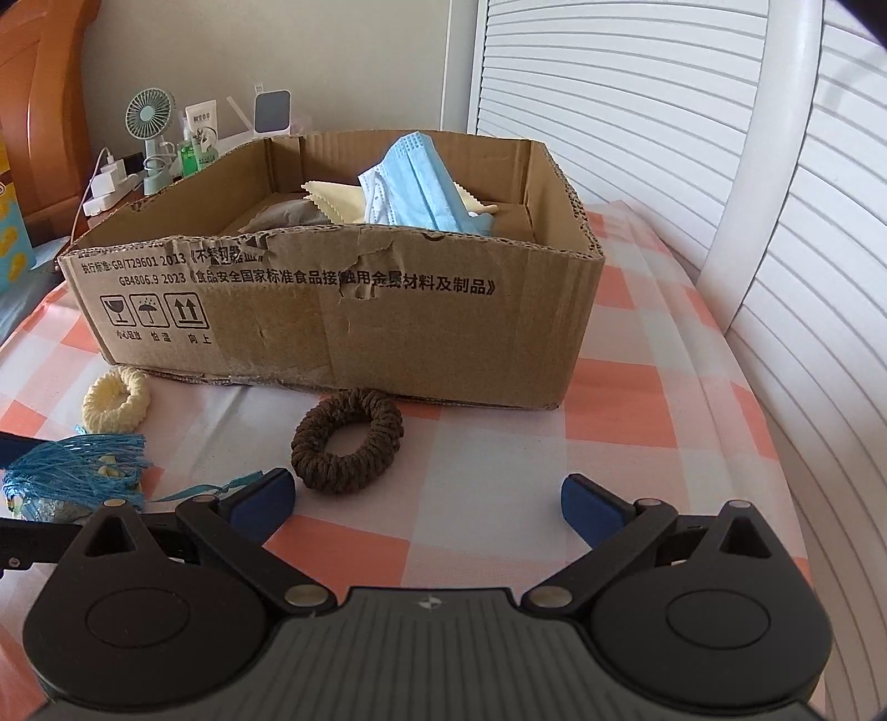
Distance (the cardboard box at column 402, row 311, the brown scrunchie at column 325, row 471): 0.06 m
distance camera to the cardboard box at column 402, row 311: 0.15 m
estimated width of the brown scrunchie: 0.05 m
